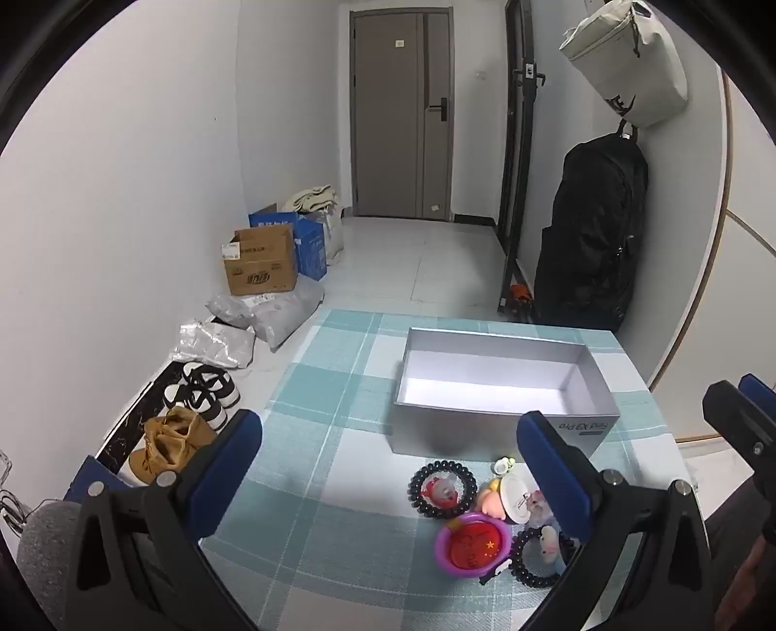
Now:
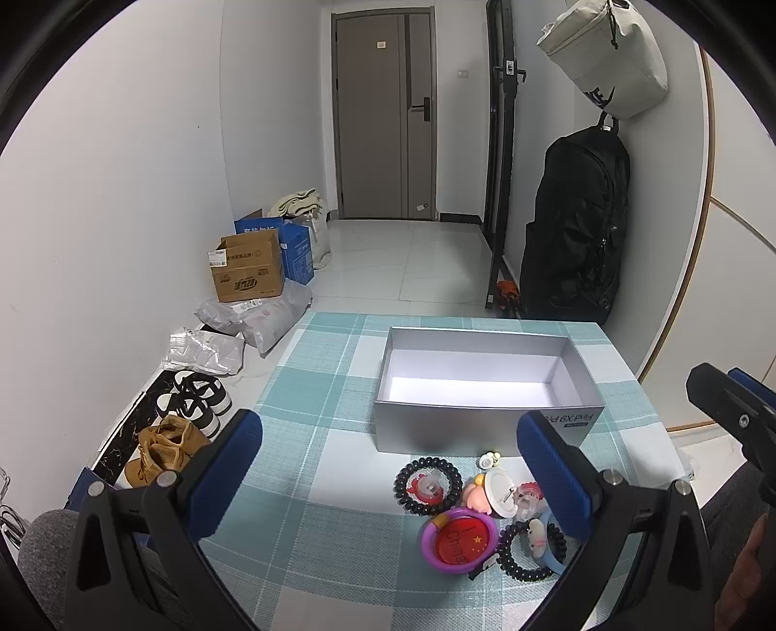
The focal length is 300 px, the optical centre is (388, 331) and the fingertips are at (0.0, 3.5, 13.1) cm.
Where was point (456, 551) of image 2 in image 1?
[468, 556]
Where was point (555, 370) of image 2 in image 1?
[570, 377]
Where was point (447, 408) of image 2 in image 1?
[464, 412]
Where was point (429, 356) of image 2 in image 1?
[451, 358]
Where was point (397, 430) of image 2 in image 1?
[414, 432]
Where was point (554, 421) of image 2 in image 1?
[570, 428]
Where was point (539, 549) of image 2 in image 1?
[550, 556]
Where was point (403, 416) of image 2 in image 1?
[420, 418]
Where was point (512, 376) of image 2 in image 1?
[528, 382]
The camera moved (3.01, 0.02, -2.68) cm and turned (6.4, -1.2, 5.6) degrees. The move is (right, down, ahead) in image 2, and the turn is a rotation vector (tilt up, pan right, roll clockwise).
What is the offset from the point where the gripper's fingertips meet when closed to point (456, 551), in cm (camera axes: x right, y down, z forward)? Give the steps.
Match in image 1: (468, 556)
Lens distortion: too large to triangulate
Estimated depth ≈ 15.8 cm
Right of the camera ≈ 4.6 cm
Down from the camera ≈ 14.9 cm
Offset = (right, down, depth) − fingertips = (4.6, 14.9, 15.8) − (0.0, 3.5, 13.1) = (4.6, 11.4, 2.7) cm
Between the fingers? no
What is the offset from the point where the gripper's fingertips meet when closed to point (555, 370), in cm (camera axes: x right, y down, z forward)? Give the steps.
Match in image 1: (570, 377)
Lens distortion: too large to triangulate
Estimated depth ≈ 28.2 cm
Right of the camera ≈ 17.9 cm
Down from the camera ≈ 4.2 cm
Offset = (right, down, depth) − fingertips = (17.9, 4.2, 28.2) − (0.0, 3.5, 13.1) = (17.9, 0.7, 15.1) cm
Between the fingers? no
